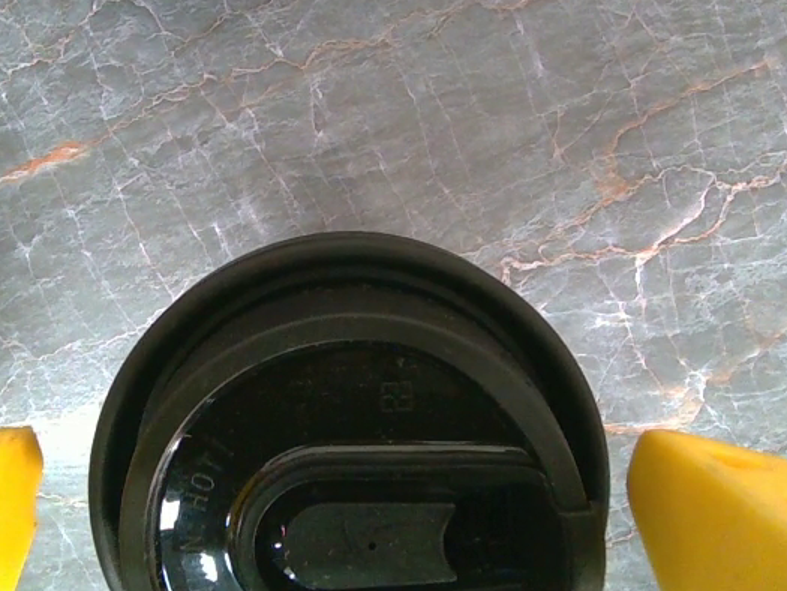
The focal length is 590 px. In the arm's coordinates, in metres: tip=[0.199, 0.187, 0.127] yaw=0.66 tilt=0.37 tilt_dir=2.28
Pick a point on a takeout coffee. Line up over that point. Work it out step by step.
Takeout coffee: pixel (345, 393)
Where the gripper would land: (338, 458)
Error right in the image ≈ 0.000 m
Error up in the image ≈ 0.014 m
Image right, in the arm's axes = (cos(yaw), sin(yaw)) = (cos(0.66), sin(0.66)) = (0.790, 0.613)
Image up, in the arm's axes = (-sin(yaw), cos(yaw)) = (-0.613, 0.790)
Move = error right × image right + error up × image up = 0.000 × (0.790, 0.613) + 0.014 × (-0.613, 0.790) = (-0.009, 0.011) m
New position = tip + move = (0.199, 0.187) + (-0.009, 0.011) = (0.190, 0.198) m
Distance to move = √((-0.009)² + 0.011²) = 0.014 m
Lined up before the move (within 0.02 m)? 0.014 < 0.02, so yes
